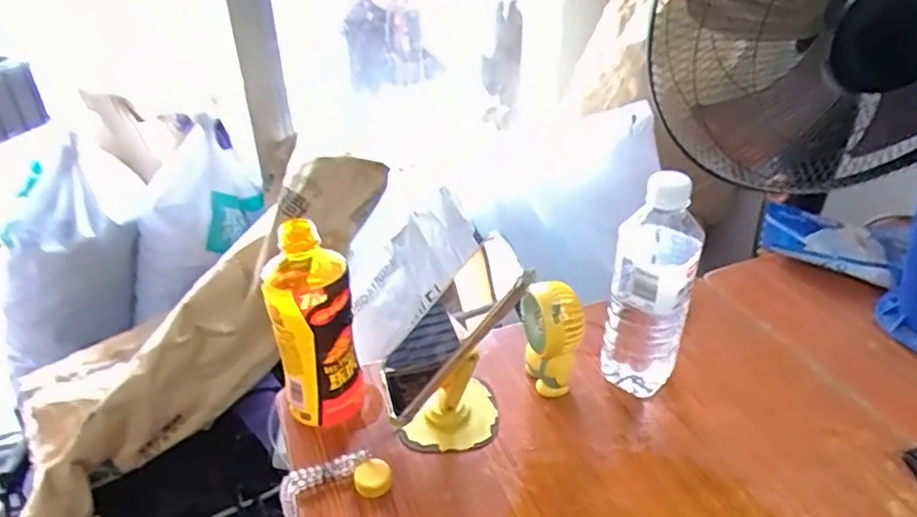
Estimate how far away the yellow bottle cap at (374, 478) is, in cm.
50.1
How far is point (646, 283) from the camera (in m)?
0.516
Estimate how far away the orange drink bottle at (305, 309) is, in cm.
53.0
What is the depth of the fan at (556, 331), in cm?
56.6
